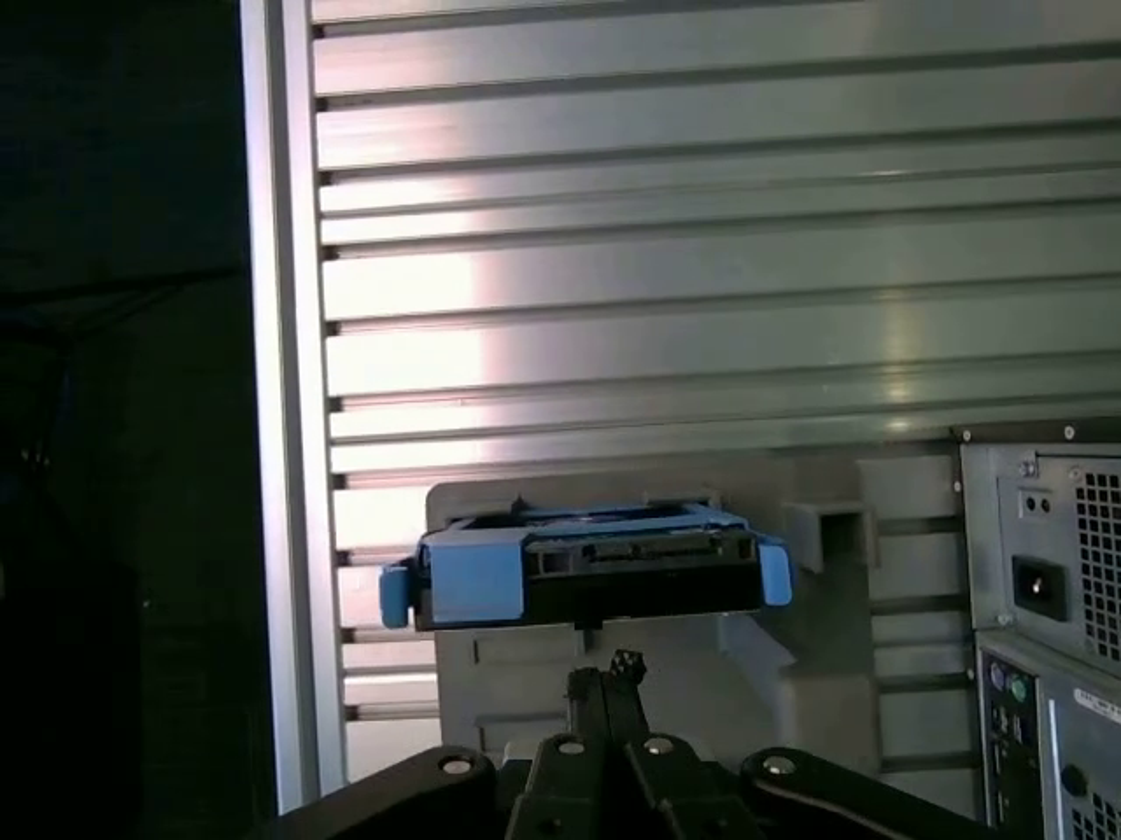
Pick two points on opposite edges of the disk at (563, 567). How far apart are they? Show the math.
Actual size ≈ 11.3 cm
Edge pixels: (386, 567), (789, 567)
Size in pixels = 789 − 386 = 403 px
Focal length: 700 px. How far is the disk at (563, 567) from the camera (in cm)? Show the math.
Distance = focal length × actual size ÷ size in pixels = 700 × 11.3 ÷ 403 = 19.6 cm
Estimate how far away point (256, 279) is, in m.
0.36
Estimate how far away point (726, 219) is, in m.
0.35
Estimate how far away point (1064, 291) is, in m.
0.35
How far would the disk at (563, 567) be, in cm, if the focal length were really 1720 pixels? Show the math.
Distance = focal length × actual size ÷ size in pixels = 1720 × 11.3 ÷ 403 = 48.2 cm
